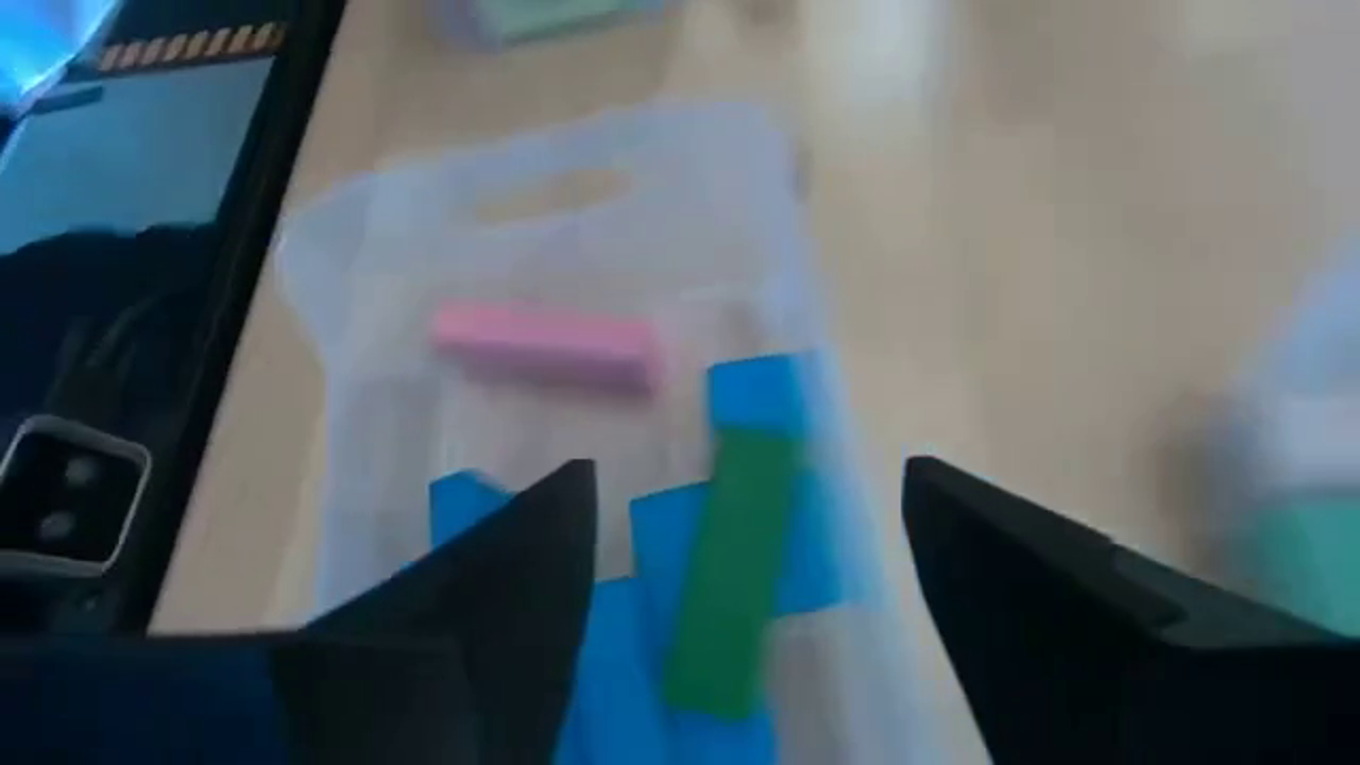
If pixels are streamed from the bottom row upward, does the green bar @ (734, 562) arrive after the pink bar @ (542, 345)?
No.

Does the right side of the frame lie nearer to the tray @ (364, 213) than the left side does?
No.

